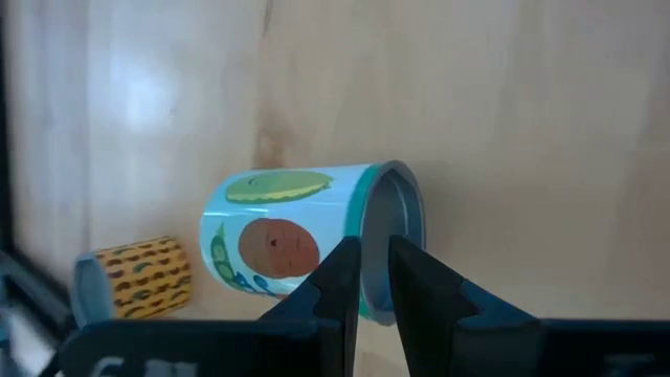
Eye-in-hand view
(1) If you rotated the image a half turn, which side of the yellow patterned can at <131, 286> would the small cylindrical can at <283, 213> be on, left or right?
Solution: left
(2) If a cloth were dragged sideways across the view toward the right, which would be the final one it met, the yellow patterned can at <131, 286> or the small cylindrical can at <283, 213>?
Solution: the small cylindrical can
